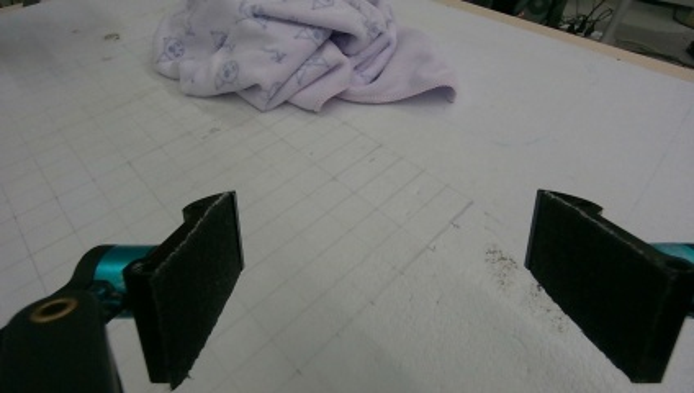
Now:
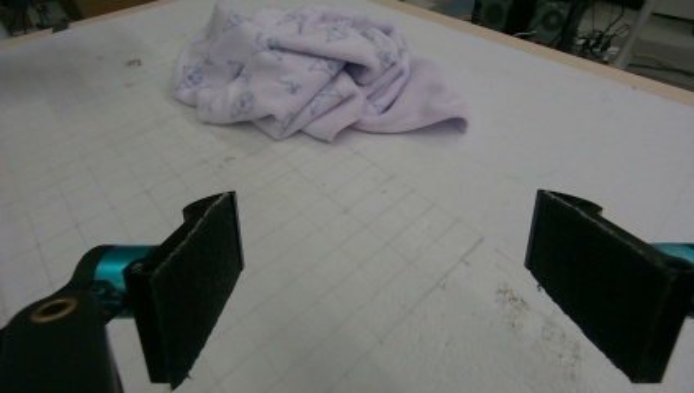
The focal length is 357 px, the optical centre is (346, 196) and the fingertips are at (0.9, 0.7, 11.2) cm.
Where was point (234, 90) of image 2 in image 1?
[218, 61]
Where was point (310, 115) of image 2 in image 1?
[296, 85]
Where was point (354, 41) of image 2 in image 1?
[340, 9]
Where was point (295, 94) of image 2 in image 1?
[281, 63]
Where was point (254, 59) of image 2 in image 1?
[238, 28]
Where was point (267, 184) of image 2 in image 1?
[254, 153]
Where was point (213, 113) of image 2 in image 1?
[196, 85]
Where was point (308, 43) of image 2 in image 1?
[293, 11]
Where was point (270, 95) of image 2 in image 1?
[256, 64]
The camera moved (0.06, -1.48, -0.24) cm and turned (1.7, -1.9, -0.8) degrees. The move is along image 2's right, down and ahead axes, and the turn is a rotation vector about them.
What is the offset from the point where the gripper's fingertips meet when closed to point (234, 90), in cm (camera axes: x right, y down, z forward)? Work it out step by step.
Match in image 1: (218, 61)
Lens distortion: small, but the parallax is too slight for a reliable depth
Estimated depth ≈ 30.2 cm
Right of the camera = (x − centre x) × depth / focal length = (234 − 346) × 30.2 / 357 = -9.5 cm
Down from the camera = (y − centre y) × depth / focal length = (90 − 196) × 30.2 / 357 = -9.0 cm
From the fingertips = (right, down, depth) − fingertips = (-9.5, -9.0, 30.2) − (0.9, 0.7, 11.2) = (-10.4, -9.7, 19.0) cm
Is that point where the fingertips would close? no
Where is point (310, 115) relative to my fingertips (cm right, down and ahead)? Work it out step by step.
Match in image 1: (296, 85)
Lens distortion: small
Corrected for the turn = (296, 85) rotated by (-1.7, 1.9, 0.8) degrees = (310, 96)
Shift in y = 96 − 115 = -19 px
Pixels from centre = 96 − 196 = -100 px
Depth = (focal length × move down − pixels from centre × move ahead) / shift = (357 × (-1.48) − (-100) × (-0.24)) / (-19) = (-528.36 − 24) / (-19) = -552.36 / (-19) = 29.1 cm
Right of the camera = (x − centre x) × depth / focal length = (310 − 346) × 29.1 / 357 = -2.9 cm
Down from the camera = (y − centre y) × depth / focal length = (115 − 196) × 29.1 / 357 = -6.6 cm
From the fingertips = (right, down, depth) − fingertips = (-2.9, -6.6, 29.1) − (0.9, 0.7, 11.2) = (-3.8, -7.3, 17.9) cm
Is that point where the fingertips would close? no
